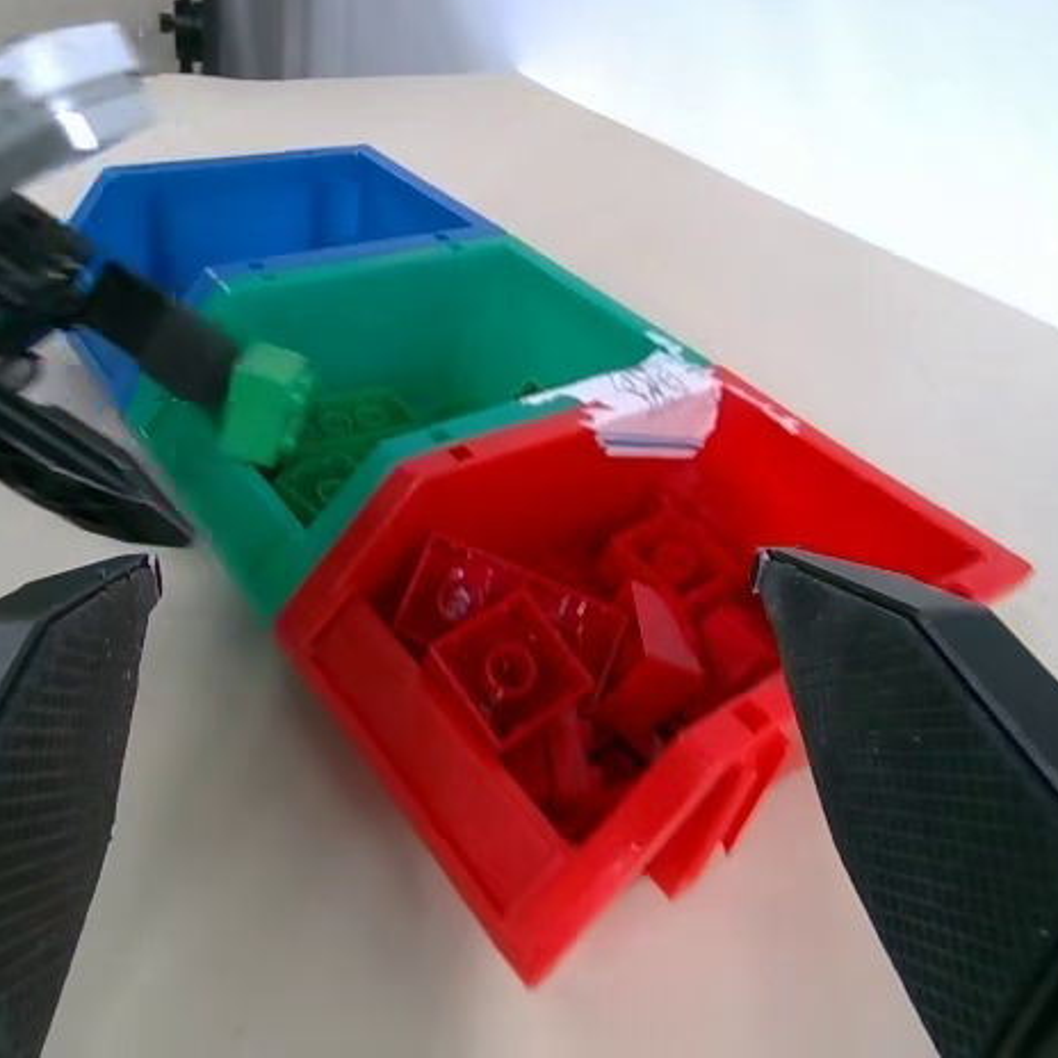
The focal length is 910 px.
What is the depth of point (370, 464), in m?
0.260
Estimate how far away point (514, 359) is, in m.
0.384
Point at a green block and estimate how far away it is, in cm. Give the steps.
Location: (263, 404)
Edges: (252, 463), (281, 348)
Size in pixels = √((281 − 252)² + (463 − 348)²) = 119 px
Physical size ≈ 3.6 cm
Depth = focal length × physical size / size in pixels = 910 × 3.6 / 119 = 27.5 cm
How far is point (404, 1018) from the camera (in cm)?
20.9
